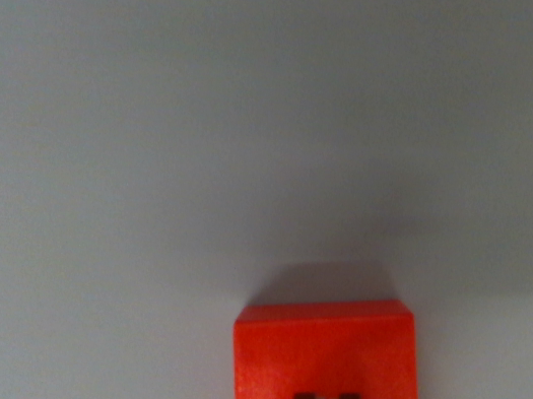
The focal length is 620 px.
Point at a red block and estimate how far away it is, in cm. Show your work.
Location: (326, 349)
Edges: (236, 370), (415, 370)
Size in pixels = 415 − 236 = 179 px
Physical size ≈ 4.3 cm
Distance from the camera = focal length × physical size / size in pixels = 620 × 4.3 / 179 = 14.9 cm
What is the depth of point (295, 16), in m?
0.17
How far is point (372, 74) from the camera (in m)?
0.17
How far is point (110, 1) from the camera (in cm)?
16.4
